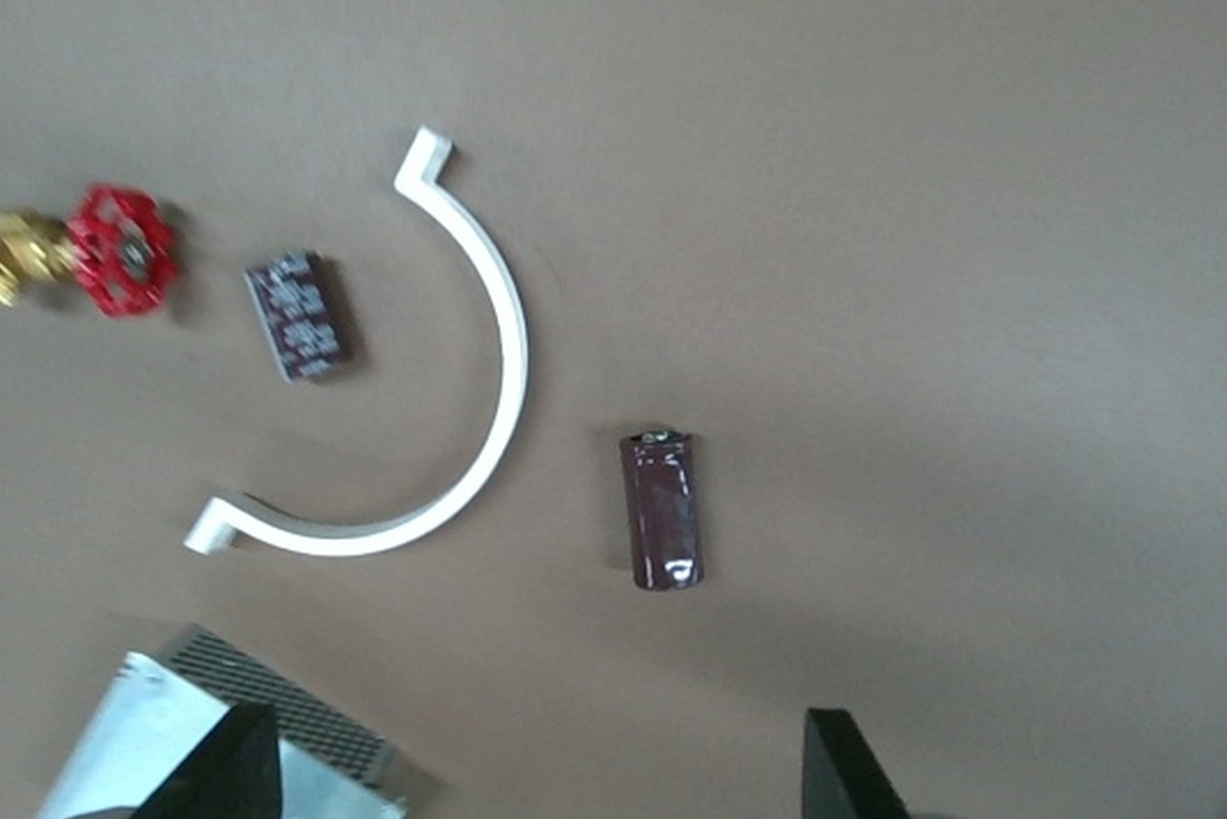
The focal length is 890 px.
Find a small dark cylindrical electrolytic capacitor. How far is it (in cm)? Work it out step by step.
Position in the image: (652, 457)
Edge pixels: (654, 431), (668, 589)
Span in pixels = sqrt((668 - 654)^2 + (589 - 431)^2) = 159 px
Actual span ≈ 6.5 cm
Depth = focal length * actual span / span in pixels = 890 * 6.5 / 159 = 36.4 cm
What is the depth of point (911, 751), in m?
0.398
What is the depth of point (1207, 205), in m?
0.355
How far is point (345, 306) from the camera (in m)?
0.374
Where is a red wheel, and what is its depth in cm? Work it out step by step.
Position in the image: (122, 237)
Edge pixels: (118, 189), (127, 315)
Span in pixels = sqrt((127 - 118)^2 + (315 - 189)^2) = 126 px
Actual span ≈ 4.8 cm
Depth = focal length * actual span / span in pixels = 890 * 4.8 / 126 = 33.9 cm
